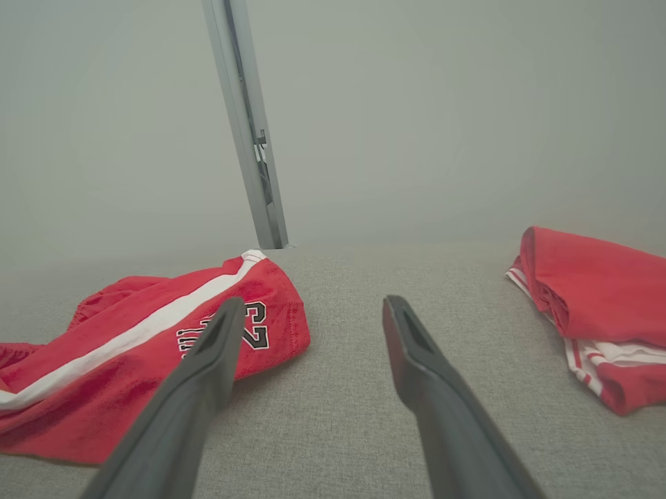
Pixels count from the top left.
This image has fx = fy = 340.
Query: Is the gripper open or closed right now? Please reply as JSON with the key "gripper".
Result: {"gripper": "open"}
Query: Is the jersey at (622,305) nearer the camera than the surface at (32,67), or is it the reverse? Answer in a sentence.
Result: Out of the jersey at (622,305) and the surface at (32,67), closest to the camera is the jersey at (622,305).
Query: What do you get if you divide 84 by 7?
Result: Dividing 84 by 7 gives 12.
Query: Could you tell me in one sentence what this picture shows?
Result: Two dark gripper fingers point toward a grey surface with a red, white-striped piece of clothing on the left and a folded red and white cloth item on the right.
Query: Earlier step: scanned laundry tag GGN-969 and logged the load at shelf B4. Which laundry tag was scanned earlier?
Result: GGN-969
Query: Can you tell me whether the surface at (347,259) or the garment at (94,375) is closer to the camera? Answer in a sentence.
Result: Of the surface at (347,259) and the garment at (94,375), the one in front from the camera's view is the garment at (94,375).
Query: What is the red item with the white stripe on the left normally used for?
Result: Wearing as clothing
